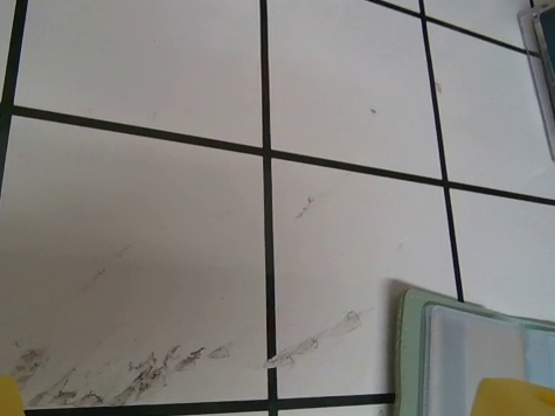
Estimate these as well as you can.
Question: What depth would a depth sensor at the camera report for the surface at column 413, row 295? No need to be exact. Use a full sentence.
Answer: The photo places the surface at column 413, row 295 at a depth of 200 millimeters.

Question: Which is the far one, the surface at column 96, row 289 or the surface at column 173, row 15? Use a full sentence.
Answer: Of the surface at column 96, row 289 and the surface at column 173, row 15, the more distant from the viewpoint is the surface at column 173, row 15.

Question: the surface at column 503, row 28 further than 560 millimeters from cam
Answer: nope

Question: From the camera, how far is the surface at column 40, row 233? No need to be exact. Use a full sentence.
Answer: From the viewpoint of this photo, the surface at column 40, row 233 is 147 millimeters away.

